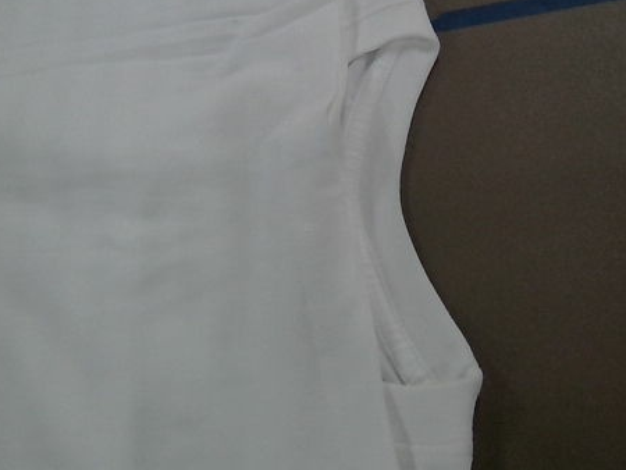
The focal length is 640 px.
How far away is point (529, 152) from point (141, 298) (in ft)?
0.573

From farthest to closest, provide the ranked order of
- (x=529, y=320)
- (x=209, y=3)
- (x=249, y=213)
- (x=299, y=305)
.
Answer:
(x=209, y=3), (x=249, y=213), (x=299, y=305), (x=529, y=320)

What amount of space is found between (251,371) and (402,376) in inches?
2.38

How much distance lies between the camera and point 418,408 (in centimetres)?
23.4

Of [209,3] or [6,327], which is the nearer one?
[6,327]

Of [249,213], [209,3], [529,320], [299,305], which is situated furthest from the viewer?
[209,3]

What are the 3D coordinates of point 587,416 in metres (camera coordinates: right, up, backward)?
(0.093, -0.061, -0.218)

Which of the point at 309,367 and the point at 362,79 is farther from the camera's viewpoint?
the point at 362,79

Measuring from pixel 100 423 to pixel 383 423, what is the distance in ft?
0.389

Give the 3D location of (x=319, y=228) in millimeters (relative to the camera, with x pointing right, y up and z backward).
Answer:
(3, 3, -268)

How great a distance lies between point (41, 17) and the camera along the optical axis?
0.368m

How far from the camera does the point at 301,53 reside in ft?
0.991

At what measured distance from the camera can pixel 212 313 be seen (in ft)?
0.889

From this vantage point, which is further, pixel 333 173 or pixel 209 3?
pixel 209 3

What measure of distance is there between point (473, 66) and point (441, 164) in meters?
0.048

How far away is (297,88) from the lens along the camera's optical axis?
0.296 metres

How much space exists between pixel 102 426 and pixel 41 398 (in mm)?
35

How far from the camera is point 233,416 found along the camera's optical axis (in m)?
0.254

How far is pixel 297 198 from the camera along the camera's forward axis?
0.906 ft

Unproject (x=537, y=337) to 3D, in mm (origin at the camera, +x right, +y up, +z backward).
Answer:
(80, -37, -231)

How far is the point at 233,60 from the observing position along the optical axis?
31.3 cm

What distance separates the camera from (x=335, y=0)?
0.306 meters

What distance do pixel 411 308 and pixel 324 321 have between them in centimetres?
3.4
